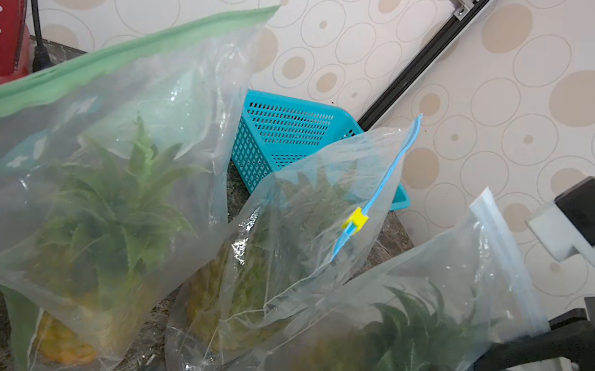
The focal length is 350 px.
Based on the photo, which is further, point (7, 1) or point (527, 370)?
point (7, 1)

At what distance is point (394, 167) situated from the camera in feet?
0.868

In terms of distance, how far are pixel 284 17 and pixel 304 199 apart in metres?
0.549

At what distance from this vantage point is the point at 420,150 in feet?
3.099

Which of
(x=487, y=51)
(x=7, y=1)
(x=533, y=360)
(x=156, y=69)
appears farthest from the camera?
(x=487, y=51)

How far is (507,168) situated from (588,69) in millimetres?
225

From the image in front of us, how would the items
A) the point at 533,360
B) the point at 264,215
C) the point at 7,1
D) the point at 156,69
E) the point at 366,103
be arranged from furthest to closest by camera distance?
the point at 366,103 → the point at 7,1 → the point at 264,215 → the point at 533,360 → the point at 156,69

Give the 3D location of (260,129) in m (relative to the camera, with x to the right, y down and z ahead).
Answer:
(-0.071, -0.101, 0.678)

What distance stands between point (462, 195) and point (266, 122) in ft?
1.665

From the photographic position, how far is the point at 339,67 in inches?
34.56

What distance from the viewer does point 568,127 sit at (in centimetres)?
70.9

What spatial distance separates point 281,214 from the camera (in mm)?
281

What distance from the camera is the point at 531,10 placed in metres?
0.776

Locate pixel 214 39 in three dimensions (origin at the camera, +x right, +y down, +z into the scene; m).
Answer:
(-0.051, -0.084, 0.214)

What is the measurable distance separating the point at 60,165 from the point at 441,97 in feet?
3.021

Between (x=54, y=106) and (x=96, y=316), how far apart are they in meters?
0.147

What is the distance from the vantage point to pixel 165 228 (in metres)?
0.248

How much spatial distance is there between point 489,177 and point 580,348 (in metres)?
0.672

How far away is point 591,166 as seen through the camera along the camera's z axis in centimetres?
67.9

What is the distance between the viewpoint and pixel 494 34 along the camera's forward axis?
83.0 centimetres

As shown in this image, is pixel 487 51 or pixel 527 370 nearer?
pixel 527 370

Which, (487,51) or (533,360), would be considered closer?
(533,360)

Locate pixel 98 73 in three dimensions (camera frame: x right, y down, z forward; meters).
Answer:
(-0.080, -0.042, 0.140)
